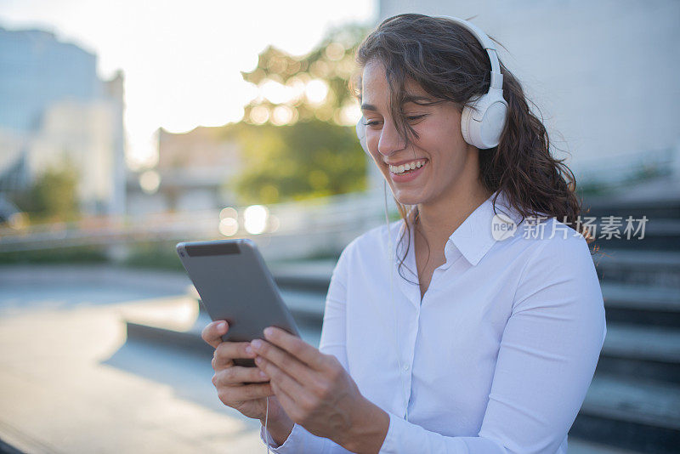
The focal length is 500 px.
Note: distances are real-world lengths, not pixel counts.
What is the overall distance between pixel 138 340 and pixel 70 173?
18.9 m

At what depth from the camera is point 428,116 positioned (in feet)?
4.09

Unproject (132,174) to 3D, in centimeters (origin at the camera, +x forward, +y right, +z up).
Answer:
(3856, -1616, 407)

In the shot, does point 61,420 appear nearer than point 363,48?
No

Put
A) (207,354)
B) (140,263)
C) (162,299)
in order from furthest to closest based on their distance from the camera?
(140,263)
(162,299)
(207,354)

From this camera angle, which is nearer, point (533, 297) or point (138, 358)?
point (533, 297)

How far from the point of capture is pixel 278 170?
21.2m

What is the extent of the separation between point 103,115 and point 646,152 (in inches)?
1071

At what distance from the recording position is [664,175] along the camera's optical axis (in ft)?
20.9

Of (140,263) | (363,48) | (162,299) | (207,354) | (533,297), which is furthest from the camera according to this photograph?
(140,263)

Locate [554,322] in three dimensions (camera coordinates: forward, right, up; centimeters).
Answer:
(105, 46, -20)

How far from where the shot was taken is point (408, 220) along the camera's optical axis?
155 centimetres

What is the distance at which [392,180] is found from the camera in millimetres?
1364

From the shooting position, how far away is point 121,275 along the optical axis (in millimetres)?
9352

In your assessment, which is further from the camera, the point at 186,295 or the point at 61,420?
the point at 186,295

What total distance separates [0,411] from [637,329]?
4006mm

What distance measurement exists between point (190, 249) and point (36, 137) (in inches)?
1053

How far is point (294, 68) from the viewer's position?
21797mm

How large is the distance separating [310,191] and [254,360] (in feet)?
67.1

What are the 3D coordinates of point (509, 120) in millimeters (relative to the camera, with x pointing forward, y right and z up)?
(1372, 469, 295)

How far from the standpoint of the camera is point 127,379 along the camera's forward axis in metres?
3.83

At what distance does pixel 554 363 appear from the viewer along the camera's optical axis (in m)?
1.03

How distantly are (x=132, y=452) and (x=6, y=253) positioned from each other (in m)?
9.47
